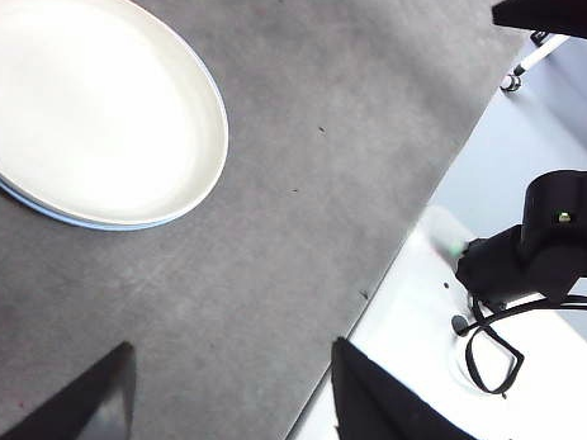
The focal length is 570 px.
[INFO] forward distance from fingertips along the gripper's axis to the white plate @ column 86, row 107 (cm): 32.1
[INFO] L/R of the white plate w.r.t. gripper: left
